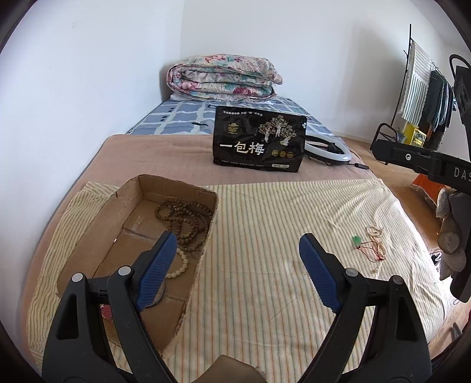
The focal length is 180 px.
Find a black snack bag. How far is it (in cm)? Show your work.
Location: (254, 138)
Endpoints: (255, 168), (262, 110)
Size in the image = √((262 - 255)² + (168 - 110)²) = 58 px
Physical size ≈ 15.1 cm
Distance from the camera = focal length · physical size / size in the image = 180 · 15.1 / 58 = 46.9 cm
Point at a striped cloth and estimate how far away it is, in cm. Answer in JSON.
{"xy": [255, 309], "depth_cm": 20.7}
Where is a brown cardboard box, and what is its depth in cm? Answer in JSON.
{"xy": [125, 229], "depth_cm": 27.2}
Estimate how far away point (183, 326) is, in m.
0.177
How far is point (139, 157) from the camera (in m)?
0.466
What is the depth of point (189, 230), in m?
0.290
